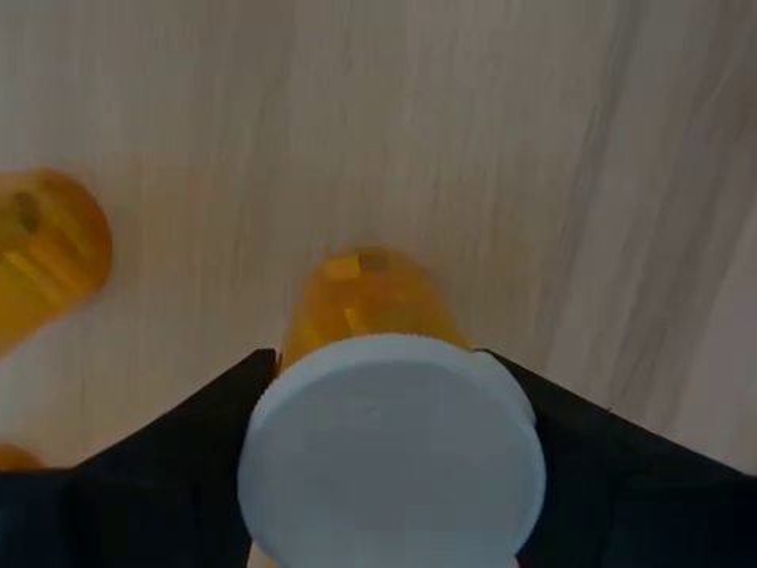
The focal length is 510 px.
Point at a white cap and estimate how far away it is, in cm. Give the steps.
Location: (395, 474)
Edges: (243, 451), (541, 451)
Size in the image = 541 - 243 = 298 px
Actual size ≈ 4.1 cm
Distance = focal length * actual size / size in the image = 510 * 4.1 / 298 = 7.0 cm
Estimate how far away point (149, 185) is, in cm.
12.9
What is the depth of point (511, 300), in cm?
17.0
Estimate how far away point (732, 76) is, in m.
0.144
